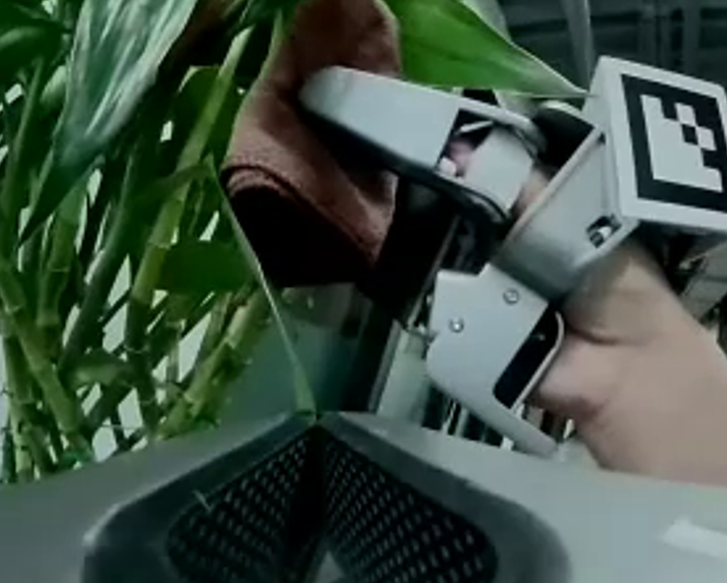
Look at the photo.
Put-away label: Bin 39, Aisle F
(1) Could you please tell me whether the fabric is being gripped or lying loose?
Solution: The fabric is being gripped by a pale, jaw-like tool.
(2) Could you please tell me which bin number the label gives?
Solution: Bin 39
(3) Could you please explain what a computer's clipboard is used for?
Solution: It temporarily holds copied or cut content so that it can be pasted elsewhere.
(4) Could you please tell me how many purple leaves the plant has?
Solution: The leaves are green, not purple.
(5) Camera distance of the cloth at (304, 106)?
Solution: approximately 16.1 centimetres
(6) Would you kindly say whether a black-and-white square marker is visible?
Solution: Yes, it is.
